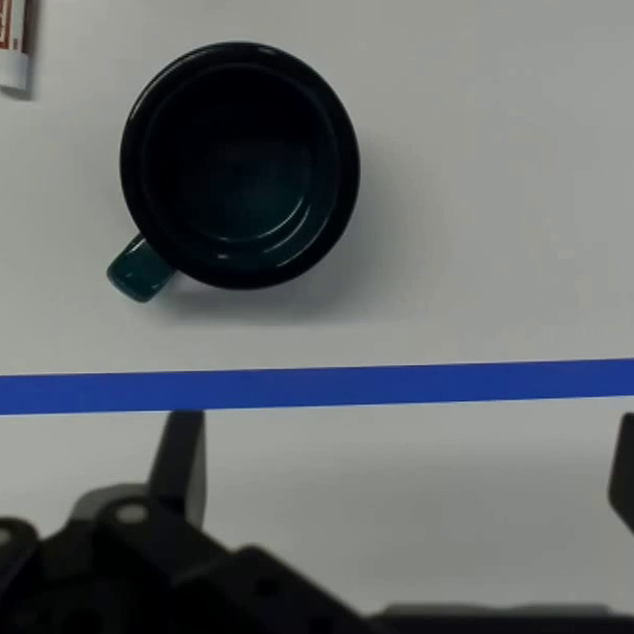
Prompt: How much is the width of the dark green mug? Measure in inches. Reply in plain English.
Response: 4.0 in

